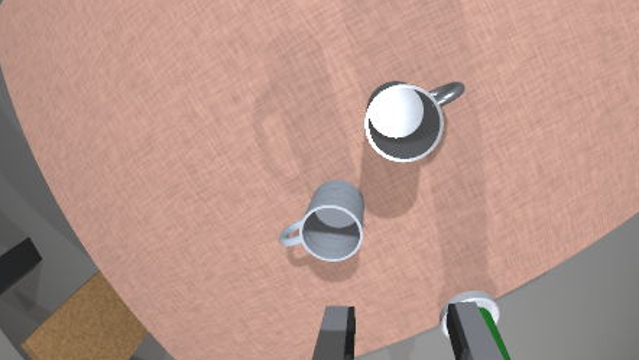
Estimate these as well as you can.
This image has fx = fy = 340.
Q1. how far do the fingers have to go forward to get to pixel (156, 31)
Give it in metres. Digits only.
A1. 0.291

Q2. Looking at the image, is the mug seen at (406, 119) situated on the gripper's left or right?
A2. right

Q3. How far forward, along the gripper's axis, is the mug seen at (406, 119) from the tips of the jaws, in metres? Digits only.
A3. 0.289

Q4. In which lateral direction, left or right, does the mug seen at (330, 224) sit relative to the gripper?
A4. left

